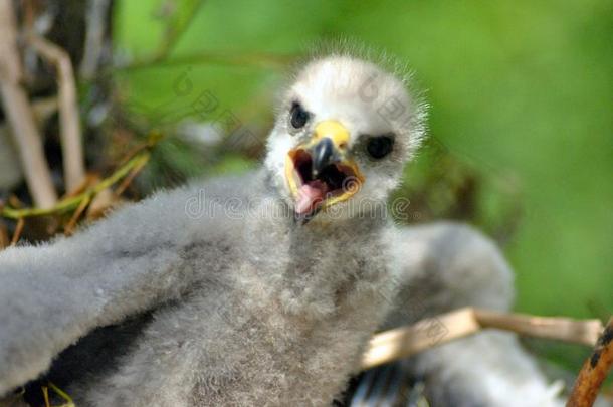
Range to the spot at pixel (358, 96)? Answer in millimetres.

473

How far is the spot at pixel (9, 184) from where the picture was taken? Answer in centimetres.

60.6

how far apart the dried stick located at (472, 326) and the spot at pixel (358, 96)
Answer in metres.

0.138

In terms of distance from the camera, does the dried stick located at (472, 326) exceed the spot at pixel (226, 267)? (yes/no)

Yes

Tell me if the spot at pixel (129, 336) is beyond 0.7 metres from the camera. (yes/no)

No

